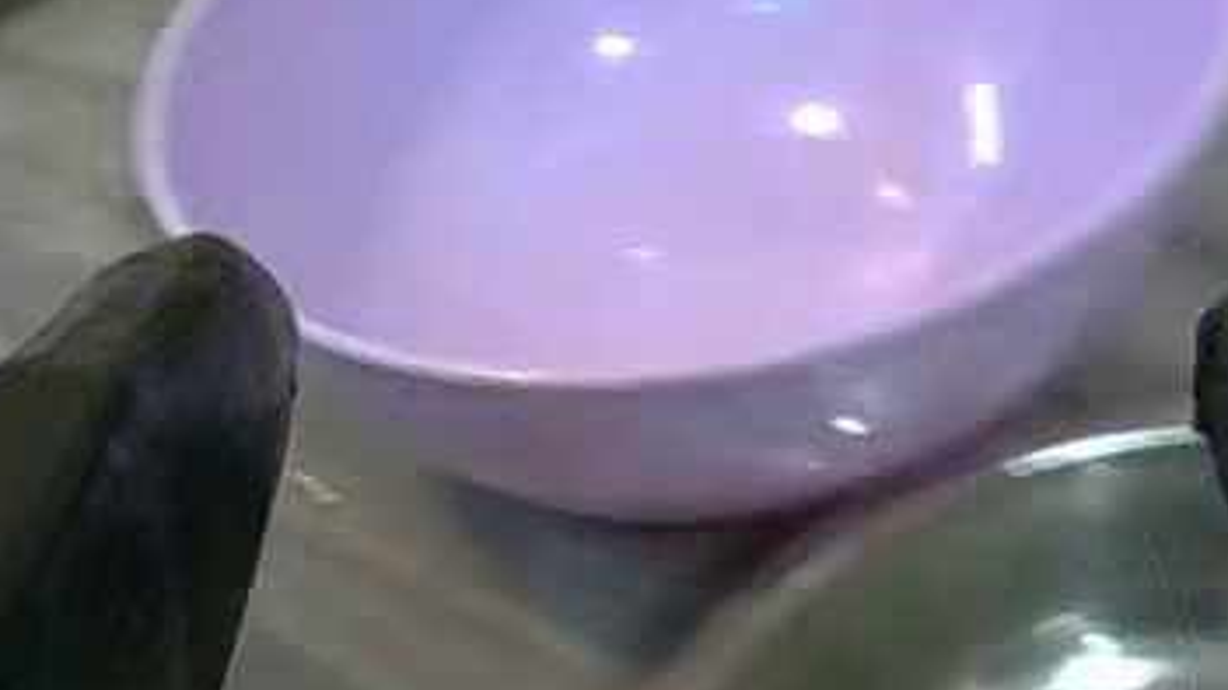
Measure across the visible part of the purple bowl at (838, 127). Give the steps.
Real size: about 12.9 cm
Opposite edges: (134, 127), (1219, 127)
Size in the image = 1219 - 134 = 1085 px
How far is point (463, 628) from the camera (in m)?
0.184
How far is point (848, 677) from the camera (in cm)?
14.5
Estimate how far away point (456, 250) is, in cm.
21.9
